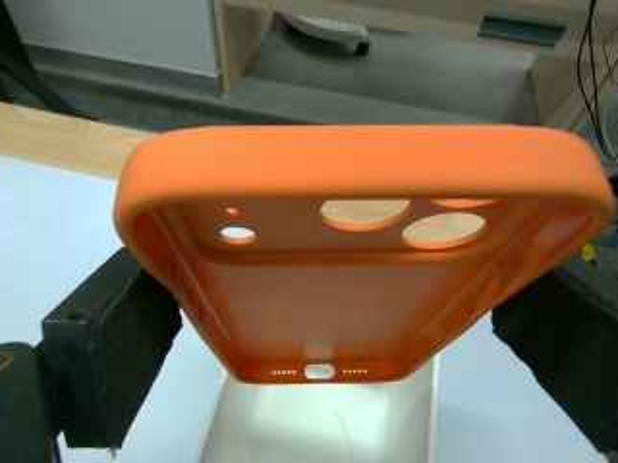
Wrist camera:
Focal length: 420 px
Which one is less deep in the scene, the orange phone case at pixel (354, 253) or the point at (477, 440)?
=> The orange phone case at pixel (354, 253) is the nearer one.
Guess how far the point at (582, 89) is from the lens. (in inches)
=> Roughly 47.8 inches from the viewpoint.
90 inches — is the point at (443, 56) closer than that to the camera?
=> yes
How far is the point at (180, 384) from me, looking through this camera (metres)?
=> 0.276 metres from the camera.
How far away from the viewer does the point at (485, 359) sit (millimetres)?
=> About 295 millimetres.
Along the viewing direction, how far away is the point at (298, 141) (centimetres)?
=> It's about 5.3 centimetres away.
